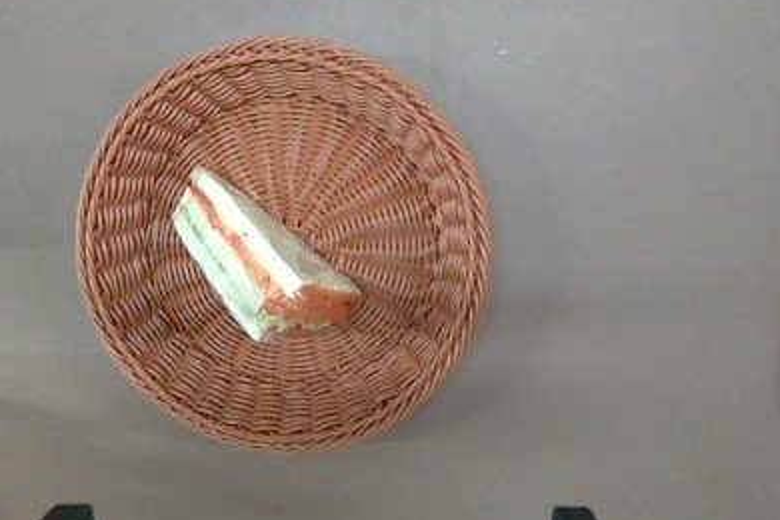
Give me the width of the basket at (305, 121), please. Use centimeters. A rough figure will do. 29 centimeters.
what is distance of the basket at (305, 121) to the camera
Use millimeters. 570 millimeters.
